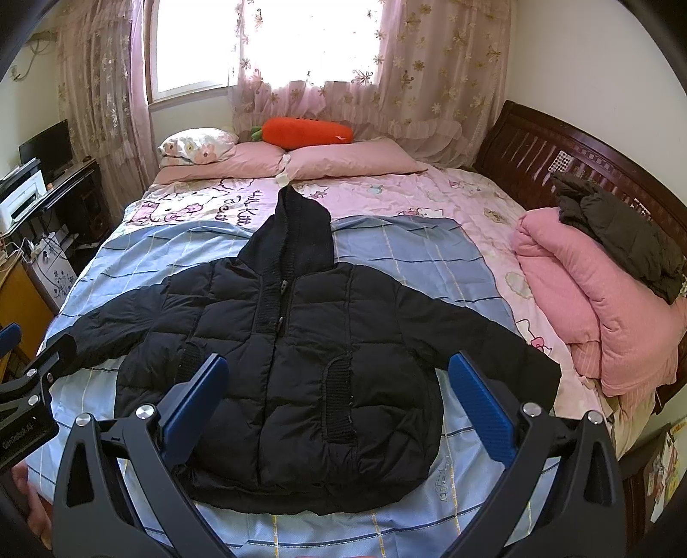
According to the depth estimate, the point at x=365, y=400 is 403 millimeters from the camera.
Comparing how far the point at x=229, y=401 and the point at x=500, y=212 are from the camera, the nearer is the point at x=229, y=401.
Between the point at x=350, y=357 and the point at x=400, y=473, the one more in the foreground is the point at x=400, y=473.
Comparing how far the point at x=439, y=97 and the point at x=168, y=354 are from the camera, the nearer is the point at x=168, y=354.
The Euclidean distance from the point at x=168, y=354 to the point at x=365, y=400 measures 369 millimeters.
